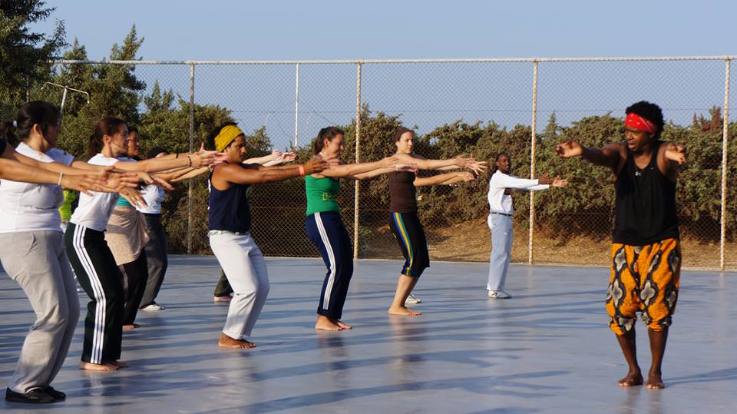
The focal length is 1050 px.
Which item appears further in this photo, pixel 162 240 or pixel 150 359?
pixel 162 240

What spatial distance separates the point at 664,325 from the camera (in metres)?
6.52

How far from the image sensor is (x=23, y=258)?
5691 mm

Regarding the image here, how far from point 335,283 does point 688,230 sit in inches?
551

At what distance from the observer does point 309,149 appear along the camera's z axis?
782 inches

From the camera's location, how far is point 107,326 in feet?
23.0

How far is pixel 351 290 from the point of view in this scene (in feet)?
42.1

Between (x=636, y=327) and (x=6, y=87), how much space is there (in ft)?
45.7

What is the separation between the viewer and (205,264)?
16.9m

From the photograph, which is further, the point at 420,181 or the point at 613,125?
the point at 613,125

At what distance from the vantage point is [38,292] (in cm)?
576

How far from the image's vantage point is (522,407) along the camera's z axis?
583 cm

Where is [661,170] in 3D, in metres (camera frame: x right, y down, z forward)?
(1.81, -0.22, 6.46)

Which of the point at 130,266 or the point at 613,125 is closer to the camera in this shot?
the point at 130,266

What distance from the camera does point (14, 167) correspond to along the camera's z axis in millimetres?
5176

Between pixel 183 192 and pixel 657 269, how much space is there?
49.3 ft

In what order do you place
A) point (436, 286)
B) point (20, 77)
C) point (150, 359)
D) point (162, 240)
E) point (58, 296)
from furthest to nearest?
point (20, 77) > point (436, 286) > point (162, 240) > point (150, 359) > point (58, 296)

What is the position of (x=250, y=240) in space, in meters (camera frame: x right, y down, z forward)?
(-0.90, 0.26, 7.97)

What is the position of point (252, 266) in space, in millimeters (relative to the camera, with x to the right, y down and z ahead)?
(-881, 451, 7977)

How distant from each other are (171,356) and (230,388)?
1387 mm

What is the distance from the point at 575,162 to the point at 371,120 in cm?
452

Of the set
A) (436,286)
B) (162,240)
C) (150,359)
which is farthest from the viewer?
(436,286)

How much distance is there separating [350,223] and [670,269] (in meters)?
14.8
